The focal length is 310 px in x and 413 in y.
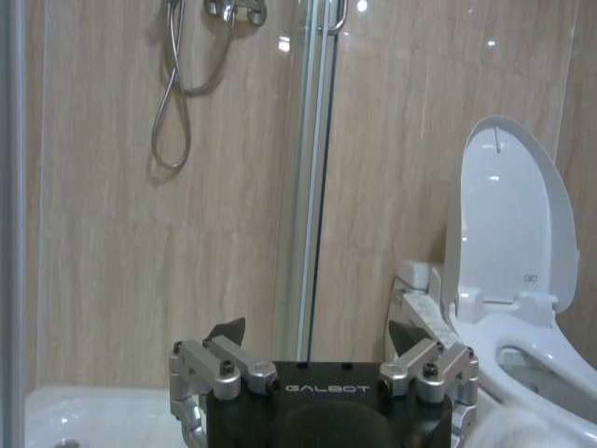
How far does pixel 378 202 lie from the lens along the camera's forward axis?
1135mm

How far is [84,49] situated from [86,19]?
70 mm

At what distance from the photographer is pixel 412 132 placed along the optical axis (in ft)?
3.788

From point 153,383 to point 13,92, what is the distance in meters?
0.896

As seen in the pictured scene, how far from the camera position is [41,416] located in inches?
34.10

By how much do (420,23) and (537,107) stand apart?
576mm

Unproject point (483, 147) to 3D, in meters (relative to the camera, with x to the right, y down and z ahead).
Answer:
(0.565, -0.183, 0.959)

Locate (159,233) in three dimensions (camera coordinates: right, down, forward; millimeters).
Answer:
(-475, 23, 993)

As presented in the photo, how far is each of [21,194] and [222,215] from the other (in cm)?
72.5

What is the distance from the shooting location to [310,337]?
0.740 metres

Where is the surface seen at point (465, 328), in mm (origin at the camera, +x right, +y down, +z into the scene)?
(447, 216, 843)

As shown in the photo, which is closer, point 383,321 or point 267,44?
point 267,44

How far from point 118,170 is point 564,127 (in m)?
1.700

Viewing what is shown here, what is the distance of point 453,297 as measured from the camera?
862 millimetres

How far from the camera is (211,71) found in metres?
1.009

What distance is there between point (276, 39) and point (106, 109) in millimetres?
575

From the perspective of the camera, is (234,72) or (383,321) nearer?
(234,72)

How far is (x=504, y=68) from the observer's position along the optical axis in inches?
47.90

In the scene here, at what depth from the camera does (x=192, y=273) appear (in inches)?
39.98

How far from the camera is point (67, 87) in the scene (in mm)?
931

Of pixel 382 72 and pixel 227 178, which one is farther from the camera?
pixel 382 72
